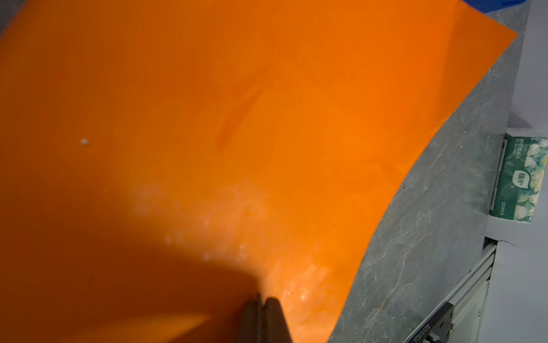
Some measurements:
- Tell me how far into the scene the paper at (195, 80) sits, measured from the camera. [cm]
- About 5.8 centimetres
- Which of the tissue pack at (522, 176) and the surface at (241, 233) is at the front, depth-wise?
- The surface at (241, 233)
- which is deeper the surface at (410, 138) or the surface at (241, 128)
- The surface at (410, 138)
- Is the surface at (280, 337) further away from the camera than the surface at (446, 251)?
- No
- The paper at (195, 80) is how far from the tissue pack at (522, 176) (cm)?
- About 62.2 centimetres
- Camera-to-surface at (145, 198) range (cm)?
- About 6.1 centimetres
